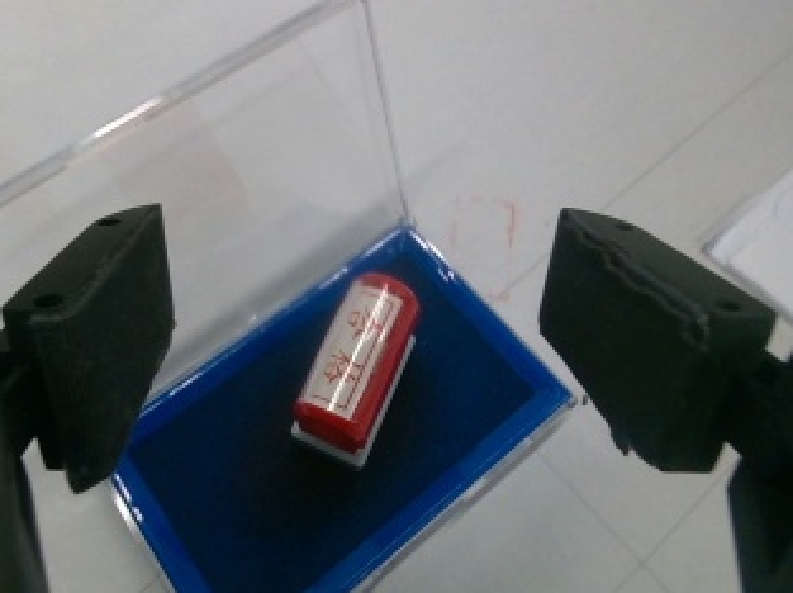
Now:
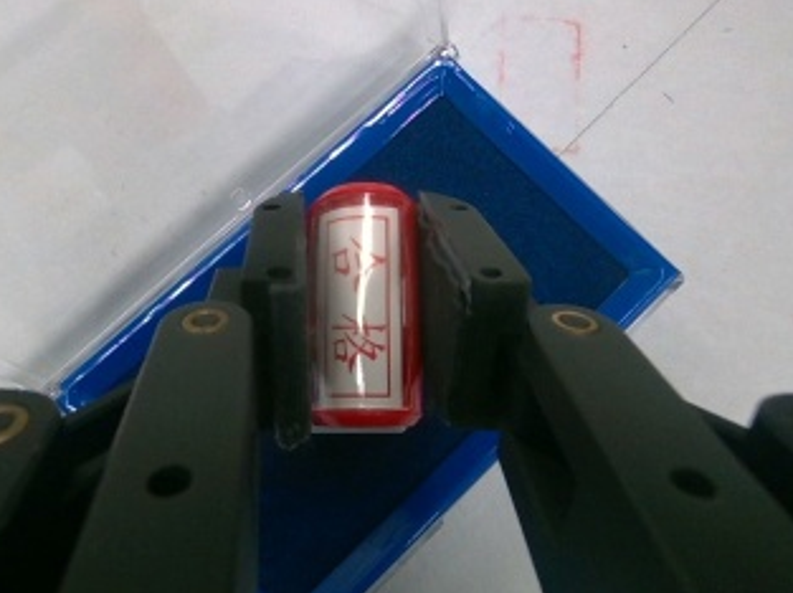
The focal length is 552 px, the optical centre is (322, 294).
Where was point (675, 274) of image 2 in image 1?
[568, 395]
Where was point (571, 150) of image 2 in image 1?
[503, 297]
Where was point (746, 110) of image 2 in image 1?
hidden
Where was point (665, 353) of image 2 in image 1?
[569, 461]
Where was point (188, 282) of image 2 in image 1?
[203, 371]
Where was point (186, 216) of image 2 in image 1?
[208, 323]
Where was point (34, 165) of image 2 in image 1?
hidden
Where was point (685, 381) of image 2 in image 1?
[585, 485]
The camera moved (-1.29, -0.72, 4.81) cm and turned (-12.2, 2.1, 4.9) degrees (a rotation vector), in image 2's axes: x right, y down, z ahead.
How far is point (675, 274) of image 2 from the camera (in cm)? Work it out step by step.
Same point in image 1: (568, 395)
Lens distortion: small
With the camera's turn undone = (568, 395) rotated by (12.2, -2.1, -4.9) degrees = (544, 256)
Disparity in x = 544 − 675 = -131 px
Pixels from centre = 544 − 322 = 222 px
Depth = (focal length × move right − pixels from centre × move ahead) ÷ disparity = (552 × (-1.29) − 222 × 4.81) ÷ (-131) = (-712.08 − 1067.82) ÷ (-131) = -1779.9 ÷ (-131) = 13.6 cm
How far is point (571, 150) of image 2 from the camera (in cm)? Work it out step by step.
Same point in image 1: (503, 297)
Lens distortion: small
With the camera's turn undone = (503, 297) rotated by (12.2, -2.1, -4.9) degrees = (479, 164)
Disparity in x = 479 − 571 = -92 px
Pixels from centre = 479 − 322 = 157 px
Depth = (focal length × move right − pixels from centre × move ahead) ÷ disparity = (552 × (-1.29) − 157 × 4.81) ÷ (-92) = (-712.08 − 755.17) ÷ (-92) = -1467.25 ÷ (-92) = 15.9 cm
